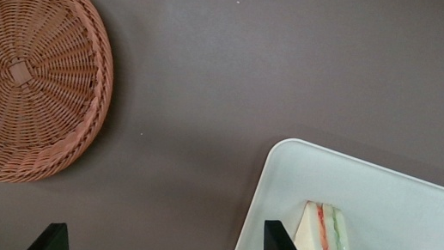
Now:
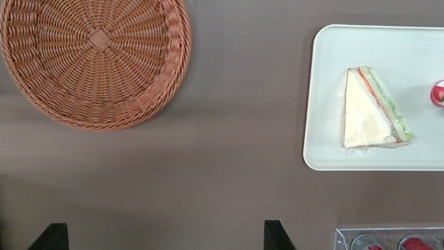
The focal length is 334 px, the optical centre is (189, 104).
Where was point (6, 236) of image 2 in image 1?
out of view
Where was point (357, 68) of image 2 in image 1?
[320, 204]
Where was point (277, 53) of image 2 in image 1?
[221, 152]
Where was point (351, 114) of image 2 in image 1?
out of view
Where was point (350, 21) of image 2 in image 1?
[325, 142]
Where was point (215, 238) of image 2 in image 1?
out of view
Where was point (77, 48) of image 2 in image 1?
out of view
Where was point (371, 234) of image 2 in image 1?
out of view
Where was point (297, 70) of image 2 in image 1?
[241, 181]
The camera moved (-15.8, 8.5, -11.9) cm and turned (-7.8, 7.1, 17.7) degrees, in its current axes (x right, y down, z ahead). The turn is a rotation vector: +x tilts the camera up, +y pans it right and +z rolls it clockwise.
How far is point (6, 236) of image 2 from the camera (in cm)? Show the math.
Match in image 1: out of view, so can't triangulate
Depth by eye: about 63.3 cm
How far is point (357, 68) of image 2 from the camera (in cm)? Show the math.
Match in image 1: (320, 204)
Lens distortion: small
With the camera's turn undone = (320, 204) rotated by (7.8, -7.1, -17.7) degrees = (288, 119)
Shift in x = 288 - 357 = -69 px
Pixels from centre = 288 - 189 = 99 px
Depth = (focal length * move right - pixels from centre * move ahead) / shift = (334 * (-15.8) - 99 * (-11.9)) / (-69) = (-5277.2 - (-1178.1)) / (-69) = -4099.1 / (-69) = 59.4 cm
